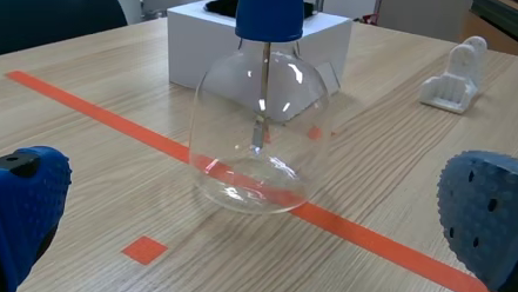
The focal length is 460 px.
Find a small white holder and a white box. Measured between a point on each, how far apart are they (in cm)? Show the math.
Small white holder: pixel (452, 90), depth ≈ 47.3 cm
White box: pixel (201, 35), depth ≈ 45.3 cm
Offset across the image ≈ 26.3 cm
Depth offset = 47.3 - 45.3 = 2.0 cm
Straight-line distance = √(offset across the image² + depth offset²) = √(26.3² + 2.0²) = 26.4 cm
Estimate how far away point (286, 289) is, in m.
0.250
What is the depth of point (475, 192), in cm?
9.7
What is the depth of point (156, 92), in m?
0.480
